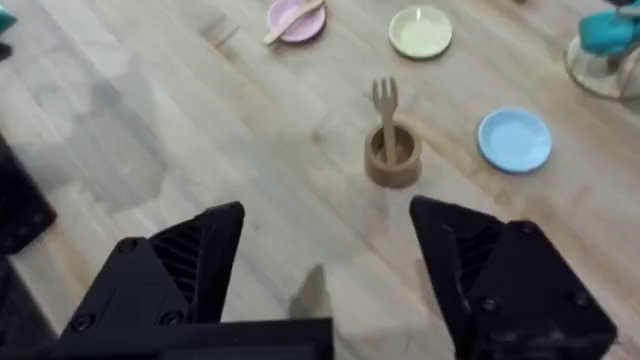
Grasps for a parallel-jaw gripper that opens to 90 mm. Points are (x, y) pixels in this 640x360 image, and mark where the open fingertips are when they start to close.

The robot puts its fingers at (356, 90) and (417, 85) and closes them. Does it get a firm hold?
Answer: No

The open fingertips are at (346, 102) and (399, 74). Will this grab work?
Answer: No

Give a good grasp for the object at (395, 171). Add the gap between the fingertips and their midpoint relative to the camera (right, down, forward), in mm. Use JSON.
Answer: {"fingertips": [[351, 147], [415, 124]], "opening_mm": 73, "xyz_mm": [63, -41, 391]}

